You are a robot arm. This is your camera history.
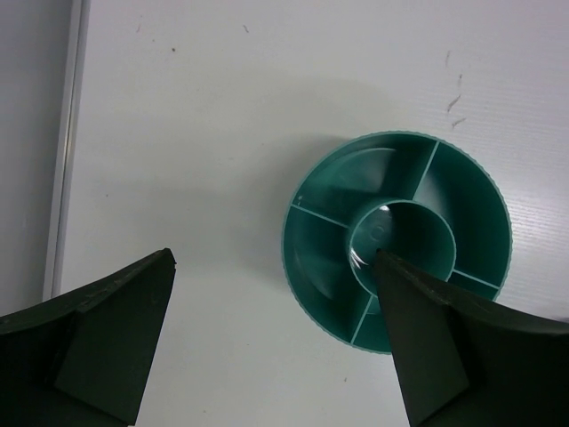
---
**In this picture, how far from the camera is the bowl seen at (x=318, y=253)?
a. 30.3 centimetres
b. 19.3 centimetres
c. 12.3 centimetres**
a. 30.3 centimetres

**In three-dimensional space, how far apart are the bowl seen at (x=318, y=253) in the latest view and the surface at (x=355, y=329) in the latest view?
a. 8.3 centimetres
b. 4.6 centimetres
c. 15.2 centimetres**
a. 8.3 centimetres

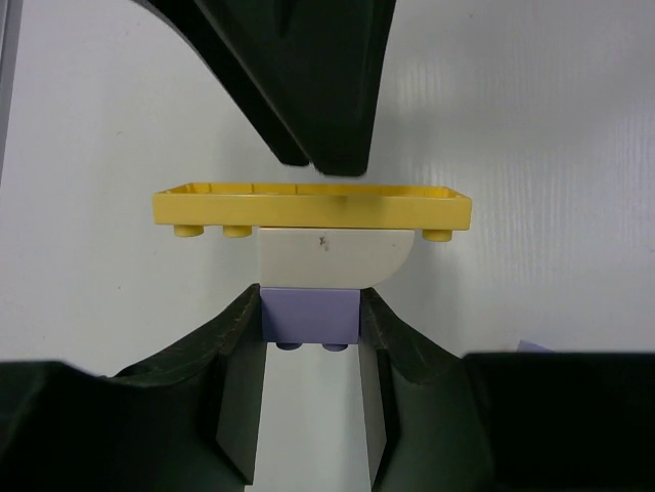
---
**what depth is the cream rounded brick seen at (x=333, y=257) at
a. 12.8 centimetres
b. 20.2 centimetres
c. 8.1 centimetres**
a. 12.8 centimetres

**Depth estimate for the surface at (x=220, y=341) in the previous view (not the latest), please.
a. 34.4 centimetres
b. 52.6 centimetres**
a. 34.4 centimetres

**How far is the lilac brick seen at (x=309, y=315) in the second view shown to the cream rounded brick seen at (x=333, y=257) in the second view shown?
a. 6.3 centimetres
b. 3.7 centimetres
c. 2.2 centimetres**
c. 2.2 centimetres

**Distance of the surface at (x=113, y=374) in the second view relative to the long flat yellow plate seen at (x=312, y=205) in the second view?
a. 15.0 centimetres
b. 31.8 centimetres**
b. 31.8 centimetres

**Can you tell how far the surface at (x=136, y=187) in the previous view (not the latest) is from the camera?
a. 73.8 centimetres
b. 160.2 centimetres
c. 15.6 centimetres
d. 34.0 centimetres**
d. 34.0 centimetres

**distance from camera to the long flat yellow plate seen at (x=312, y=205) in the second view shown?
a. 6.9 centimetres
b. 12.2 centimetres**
b. 12.2 centimetres

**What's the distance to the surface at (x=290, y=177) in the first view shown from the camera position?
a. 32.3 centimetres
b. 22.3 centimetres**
a. 32.3 centimetres

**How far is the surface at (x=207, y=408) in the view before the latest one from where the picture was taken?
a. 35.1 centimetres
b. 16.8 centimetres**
a. 35.1 centimetres

